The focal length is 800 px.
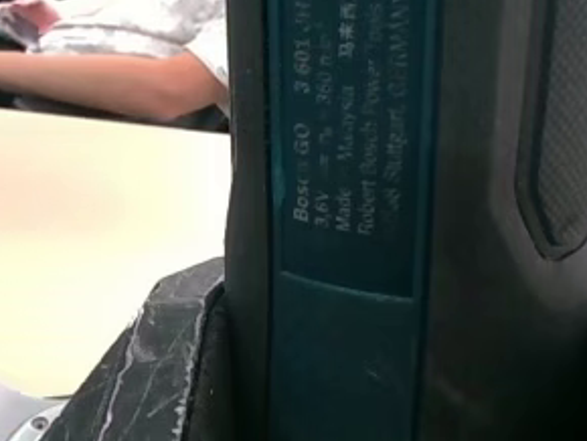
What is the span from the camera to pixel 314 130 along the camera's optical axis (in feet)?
0.207

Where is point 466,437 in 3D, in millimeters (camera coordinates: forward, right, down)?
(70, 15, 19)

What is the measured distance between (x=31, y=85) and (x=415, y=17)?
3.612 ft

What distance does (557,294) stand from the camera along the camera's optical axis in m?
0.067

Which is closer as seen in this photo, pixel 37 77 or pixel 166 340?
pixel 166 340

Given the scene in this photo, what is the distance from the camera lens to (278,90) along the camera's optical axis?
0.064 meters

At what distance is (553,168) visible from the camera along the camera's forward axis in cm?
6.3

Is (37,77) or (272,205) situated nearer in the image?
(272,205)

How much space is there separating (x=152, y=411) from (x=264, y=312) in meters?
0.014

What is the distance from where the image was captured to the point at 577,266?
0.068m

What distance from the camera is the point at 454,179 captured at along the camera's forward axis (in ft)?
0.201

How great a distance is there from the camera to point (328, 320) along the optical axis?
0.068m

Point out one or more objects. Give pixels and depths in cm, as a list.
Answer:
- electric screwdriver (415, 77): 5.9 cm

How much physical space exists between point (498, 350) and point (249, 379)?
0.024 meters

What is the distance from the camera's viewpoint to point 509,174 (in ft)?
0.202

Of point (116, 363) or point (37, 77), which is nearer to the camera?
point (116, 363)

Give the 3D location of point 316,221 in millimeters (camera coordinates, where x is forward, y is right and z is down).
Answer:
(66, 2, 0)
